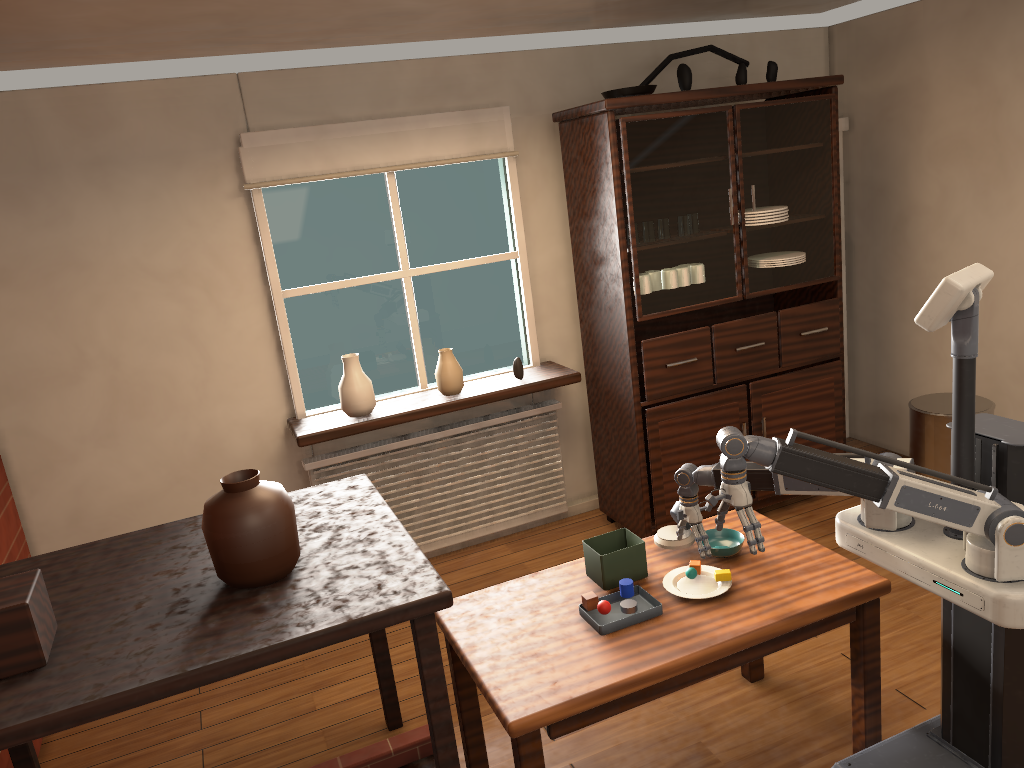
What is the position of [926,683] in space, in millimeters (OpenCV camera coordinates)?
(1590, 1149, 3131)

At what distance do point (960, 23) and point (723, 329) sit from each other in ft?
6.670

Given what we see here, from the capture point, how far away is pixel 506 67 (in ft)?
14.379

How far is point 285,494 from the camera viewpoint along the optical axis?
2.352 m

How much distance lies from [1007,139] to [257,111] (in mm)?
3778

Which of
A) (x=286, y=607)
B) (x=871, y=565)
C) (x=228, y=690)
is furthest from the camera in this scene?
(x=871, y=565)

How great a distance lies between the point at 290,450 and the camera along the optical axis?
4.338 metres

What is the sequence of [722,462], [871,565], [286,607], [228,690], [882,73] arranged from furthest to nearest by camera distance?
[882,73] > [871,565] > [228,690] > [286,607] > [722,462]

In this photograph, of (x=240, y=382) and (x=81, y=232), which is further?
(x=240, y=382)

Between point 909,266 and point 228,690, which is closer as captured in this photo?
point 228,690

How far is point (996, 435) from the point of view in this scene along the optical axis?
211.1cm

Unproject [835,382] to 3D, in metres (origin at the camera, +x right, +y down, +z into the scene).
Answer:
(1.835, -0.009, 4.630)

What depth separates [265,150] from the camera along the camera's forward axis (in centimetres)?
394.4

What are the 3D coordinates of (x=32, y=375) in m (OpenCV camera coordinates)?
(-2.241, -0.040, 3.815)

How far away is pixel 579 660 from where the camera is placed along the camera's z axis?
233.5 cm

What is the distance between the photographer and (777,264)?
4.244 m

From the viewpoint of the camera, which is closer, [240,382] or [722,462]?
[722,462]

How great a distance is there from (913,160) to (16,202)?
4.695 m

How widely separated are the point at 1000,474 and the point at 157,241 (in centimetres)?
358.0

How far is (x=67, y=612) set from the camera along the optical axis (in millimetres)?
2303

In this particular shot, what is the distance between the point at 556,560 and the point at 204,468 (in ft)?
6.304

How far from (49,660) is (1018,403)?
4.619m

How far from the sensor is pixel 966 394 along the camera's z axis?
6.747 ft
